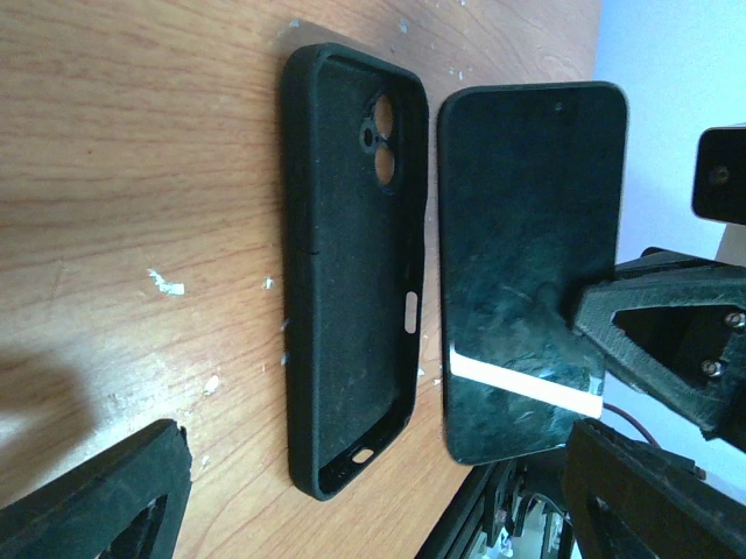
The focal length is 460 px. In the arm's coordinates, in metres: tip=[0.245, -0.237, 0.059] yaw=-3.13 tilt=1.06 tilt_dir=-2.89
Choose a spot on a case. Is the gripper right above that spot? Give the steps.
Case: pixel (351, 292)
Going straight down, the gripper lands at: (205, 390)
Error right in the image ≈ 0.062 m
Error up in the image ≈ 0.014 m
Image right, in the arm's axes = (cos(yaw), sin(yaw)) = (cos(-3.13), sin(-3.13)) = (-1.000, -0.012)
Image up, in the arm's axes = (-sin(yaw), cos(yaw)) = (0.012, -1.000)
Move = error right × image right + error up × image up = 0.062 × (-1.000, -0.012) + 0.014 × (0.012, -1.000) = (-0.062, -0.015) m
New position = tip + move = (0.245, -0.237) + (-0.062, -0.015) = (0.183, -0.252) m
Distance to move = √((-0.062)² + (-0.015)²) = 0.064 m
Lined up (within 0.02 m)? 0.064 ≥ 0.02, so no
